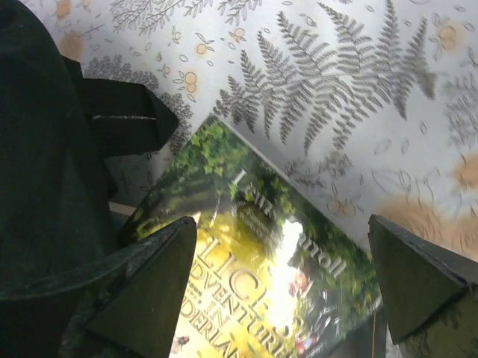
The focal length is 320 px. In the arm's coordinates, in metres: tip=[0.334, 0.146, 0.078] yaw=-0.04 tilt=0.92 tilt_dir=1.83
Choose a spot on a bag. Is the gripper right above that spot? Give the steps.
Bag: at (23, 149)
Going straight down, the gripper lands at: (307, 213)
Gap right in the image ≈ -0.118 m
Gap up in the image ≈ 0.034 m
Image right, in the arm's axes = (cos(yaw), sin(yaw)) = (cos(-0.04), sin(-0.04)) = (0.999, -0.040)
Image up, in the arm's axes = (-sin(yaw), cos(yaw)) = (0.040, 0.999)
Move = gap right * image right + gap up * image up = -0.118 * (0.999, -0.040) + 0.034 * (0.040, 0.999) = (-0.117, 0.039) m
Target = tip + move = (0.334, 0.146) + (-0.117, 0.039) = (0.217, 0.185) m
Distance to move = sqrt((-0.117)^2 + 0.039^2) = 0.123 m
Lined up (within 0.02 m)? 0.123 >= 0.02, so no
